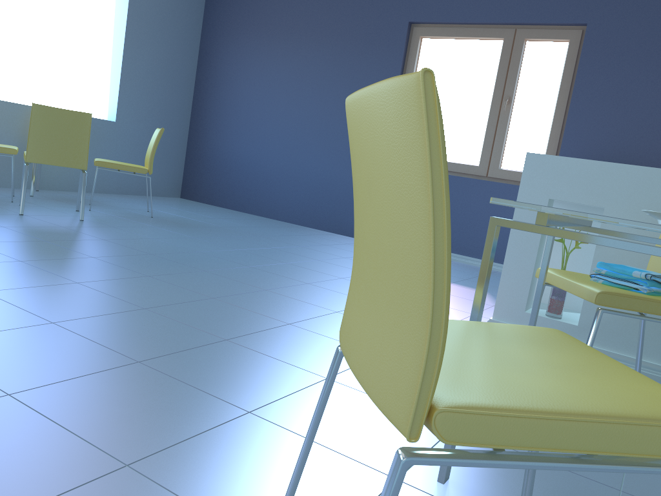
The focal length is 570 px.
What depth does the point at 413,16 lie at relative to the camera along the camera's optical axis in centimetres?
501

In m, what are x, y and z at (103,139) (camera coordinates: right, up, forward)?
(-2.19, 1.05, 5.54)

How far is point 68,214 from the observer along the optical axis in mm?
3962

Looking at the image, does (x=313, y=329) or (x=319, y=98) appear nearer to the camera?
(x=313, y=329)

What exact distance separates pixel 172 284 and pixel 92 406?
124 cm

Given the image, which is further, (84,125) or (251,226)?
(251,226)

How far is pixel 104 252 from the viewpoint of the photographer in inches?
114

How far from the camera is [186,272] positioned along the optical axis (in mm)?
2735

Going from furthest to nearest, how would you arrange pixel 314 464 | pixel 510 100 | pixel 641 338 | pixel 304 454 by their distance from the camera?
pixel 510 100 → pixel 641 338 → pixel 314 464 → pixel 304 454

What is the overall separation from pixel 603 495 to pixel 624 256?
127cm

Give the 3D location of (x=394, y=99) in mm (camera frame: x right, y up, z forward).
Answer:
(66, 153, 590)

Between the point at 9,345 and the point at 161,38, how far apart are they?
5.05 meters

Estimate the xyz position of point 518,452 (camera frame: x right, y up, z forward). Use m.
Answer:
(0.21, -0.23, 0.63)

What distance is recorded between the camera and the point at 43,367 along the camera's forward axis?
1412mm

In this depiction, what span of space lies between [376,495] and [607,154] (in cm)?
391

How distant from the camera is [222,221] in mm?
4962

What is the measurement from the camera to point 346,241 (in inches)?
198

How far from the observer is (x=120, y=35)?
5529 mm

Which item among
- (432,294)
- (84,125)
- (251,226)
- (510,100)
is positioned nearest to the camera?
(432,294)

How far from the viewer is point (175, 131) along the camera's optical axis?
6.27m

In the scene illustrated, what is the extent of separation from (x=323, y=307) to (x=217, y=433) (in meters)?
1.30

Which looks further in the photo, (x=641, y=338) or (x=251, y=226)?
(x=251, y=226)

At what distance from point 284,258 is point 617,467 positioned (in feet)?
9.94
